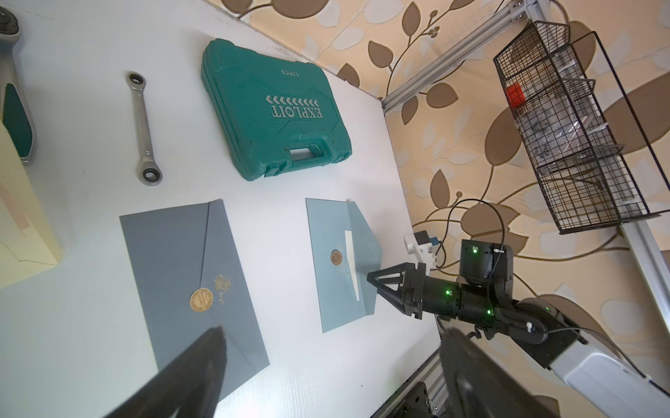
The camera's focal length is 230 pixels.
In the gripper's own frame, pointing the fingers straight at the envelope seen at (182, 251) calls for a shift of 18cm to the left and 8cm down.
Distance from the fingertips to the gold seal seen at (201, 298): 25cm.
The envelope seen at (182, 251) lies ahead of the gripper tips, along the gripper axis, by 17cm.
